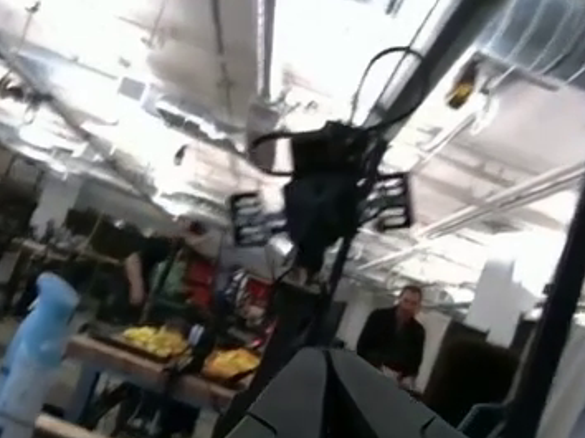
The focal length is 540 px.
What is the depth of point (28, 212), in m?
5.315
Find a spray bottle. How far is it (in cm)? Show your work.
Position in the image: (33, 352)
Endpoints: (2, 365), (52, 384)
Size in the image = √((52 - 2)² + (384 - 365)²) = 53 px
Actual size ≈ 5.9 cm
Depth = focal length × actual size / size in the image = 540 × 5.9 / 53 = 60.1 cm
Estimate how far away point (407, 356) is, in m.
4.150
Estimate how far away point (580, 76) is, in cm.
224.3
